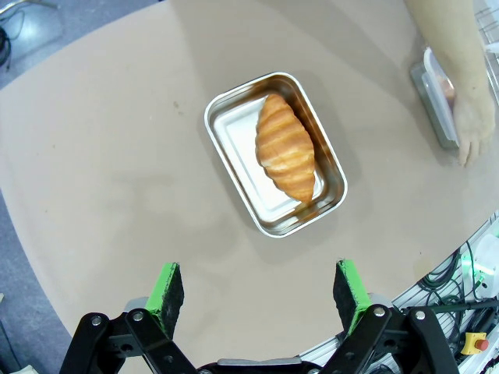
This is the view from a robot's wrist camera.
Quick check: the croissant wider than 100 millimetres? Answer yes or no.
no

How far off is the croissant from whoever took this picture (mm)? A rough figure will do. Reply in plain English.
Close to 339 millimetres.

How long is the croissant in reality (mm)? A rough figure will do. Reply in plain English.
Best guess, 125 millimetres.

